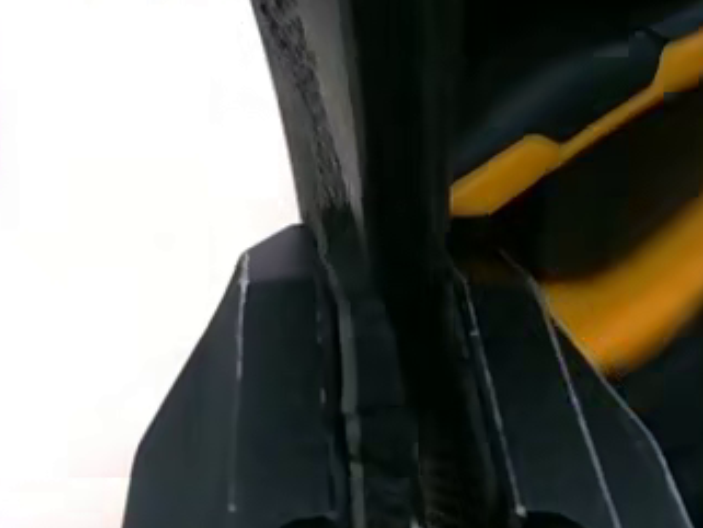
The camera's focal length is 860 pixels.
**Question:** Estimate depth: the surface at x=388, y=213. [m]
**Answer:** About 0.067 m from the camera.

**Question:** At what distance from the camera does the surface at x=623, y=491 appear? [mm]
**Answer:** It's roughly 61 mm from the lens.

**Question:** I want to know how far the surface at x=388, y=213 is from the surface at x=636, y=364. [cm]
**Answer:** Somewhere around 5.1 cm.

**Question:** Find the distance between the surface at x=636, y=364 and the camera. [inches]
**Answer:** It's roughly 4.1 in from the lens.

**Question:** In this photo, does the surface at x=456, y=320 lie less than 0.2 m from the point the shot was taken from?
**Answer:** yes

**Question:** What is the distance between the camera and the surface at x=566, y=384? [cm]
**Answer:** 6.7 cm from the camera.

